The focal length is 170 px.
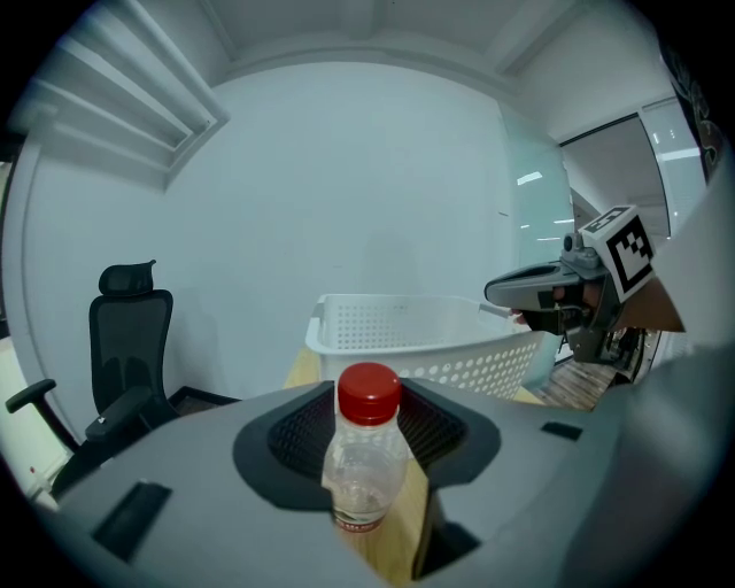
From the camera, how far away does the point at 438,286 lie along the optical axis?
0.975 m

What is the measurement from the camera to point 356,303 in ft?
1.270

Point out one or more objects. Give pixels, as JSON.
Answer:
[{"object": "small clear plastic bottle", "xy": [365, 459]}]

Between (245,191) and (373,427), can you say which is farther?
(245,191)

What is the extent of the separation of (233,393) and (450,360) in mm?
1457

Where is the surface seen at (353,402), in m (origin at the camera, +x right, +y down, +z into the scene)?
(-0.007, 0.059, 0.086)

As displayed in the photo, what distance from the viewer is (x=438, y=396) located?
74 millimetres

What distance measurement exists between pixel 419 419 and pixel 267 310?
1.003 m

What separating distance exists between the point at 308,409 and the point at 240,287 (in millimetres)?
1036

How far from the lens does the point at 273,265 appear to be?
33.69 inches

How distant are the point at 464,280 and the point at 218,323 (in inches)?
60.55

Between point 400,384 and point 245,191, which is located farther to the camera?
point 245,191

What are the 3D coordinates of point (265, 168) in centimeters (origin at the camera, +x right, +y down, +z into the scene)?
(-55.7, -69.6, 75.4)

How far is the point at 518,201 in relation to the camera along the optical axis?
939 millimetres

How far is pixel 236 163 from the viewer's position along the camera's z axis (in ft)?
2.362

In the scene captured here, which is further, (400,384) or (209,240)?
(209,240)

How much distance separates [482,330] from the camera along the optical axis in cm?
34.2

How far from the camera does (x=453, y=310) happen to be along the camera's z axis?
436 millimetres
